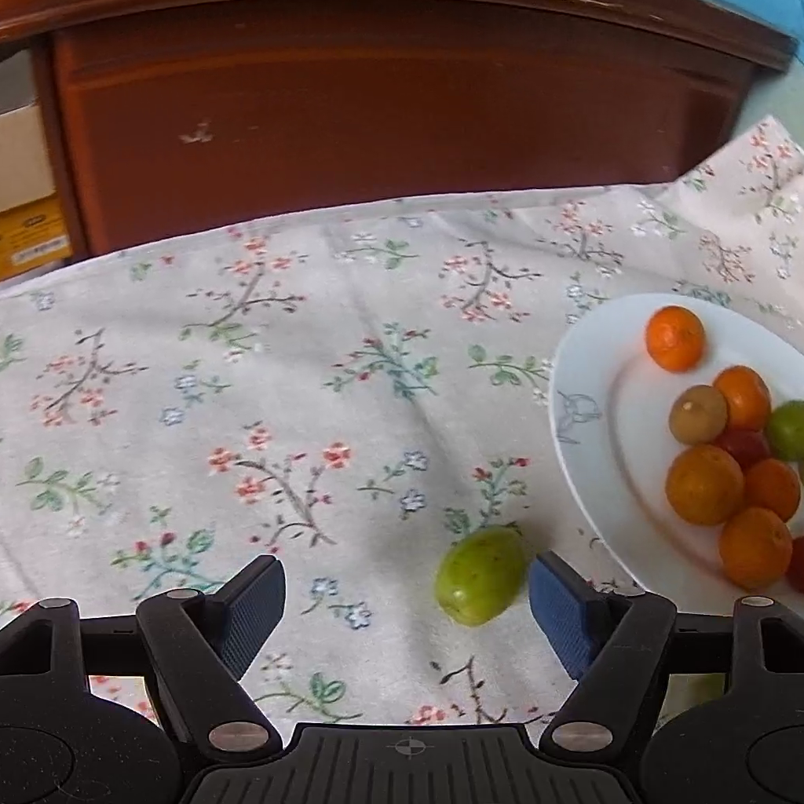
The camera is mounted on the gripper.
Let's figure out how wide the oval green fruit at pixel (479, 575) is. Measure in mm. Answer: I'd say 35 mm.
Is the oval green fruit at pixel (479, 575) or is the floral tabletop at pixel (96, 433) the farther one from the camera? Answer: The floral tabletop is deeper.
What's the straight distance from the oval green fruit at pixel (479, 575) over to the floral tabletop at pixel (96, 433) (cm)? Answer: Just about 16.2 cm.
